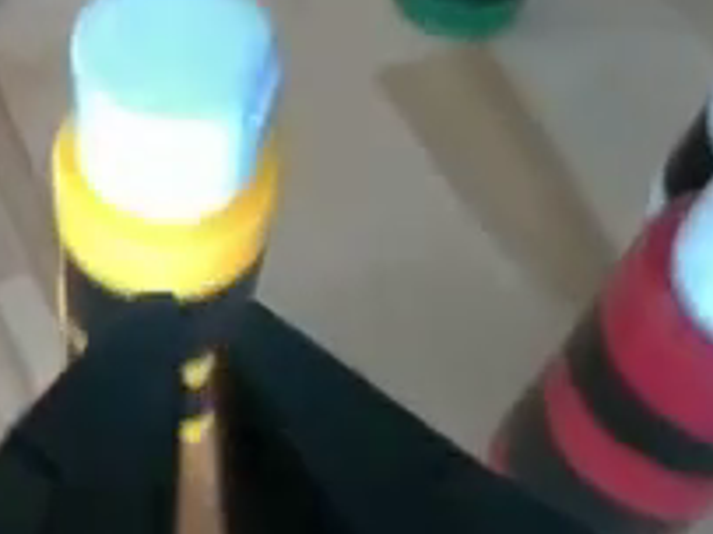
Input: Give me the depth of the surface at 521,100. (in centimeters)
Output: It's about 28.1 centimeters away.
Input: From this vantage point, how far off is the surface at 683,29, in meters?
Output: 0.302 meters or so.
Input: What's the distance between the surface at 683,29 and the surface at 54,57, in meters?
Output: roughly 0.156 meters
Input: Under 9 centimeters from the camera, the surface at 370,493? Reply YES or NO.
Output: YES
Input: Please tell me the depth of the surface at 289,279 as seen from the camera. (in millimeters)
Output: Roughly 243 millimeters from the viewpoint.
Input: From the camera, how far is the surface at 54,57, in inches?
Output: I'd say 10.3 inches.
